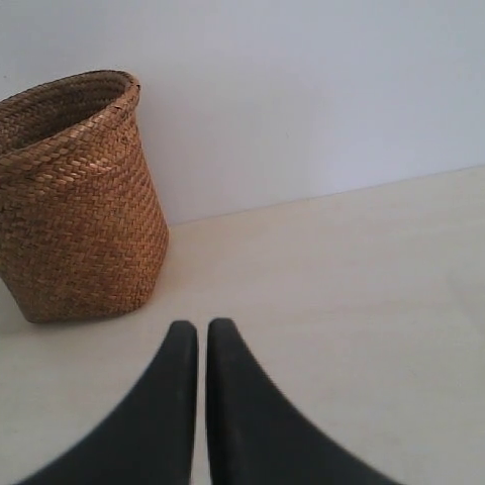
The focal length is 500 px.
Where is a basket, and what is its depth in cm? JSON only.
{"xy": [41, 176], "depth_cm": 47.4}
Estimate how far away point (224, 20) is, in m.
0.61
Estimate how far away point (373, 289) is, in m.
0.53
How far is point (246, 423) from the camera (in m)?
0.07
